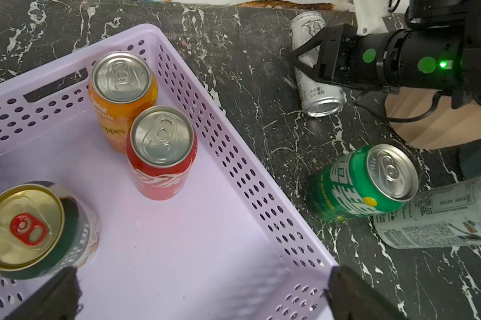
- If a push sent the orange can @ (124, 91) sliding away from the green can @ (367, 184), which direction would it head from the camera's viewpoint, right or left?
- Left
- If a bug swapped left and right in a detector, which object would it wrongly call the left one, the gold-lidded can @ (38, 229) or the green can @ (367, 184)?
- The green can
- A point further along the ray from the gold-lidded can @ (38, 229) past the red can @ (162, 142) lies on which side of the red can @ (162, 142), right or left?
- Right
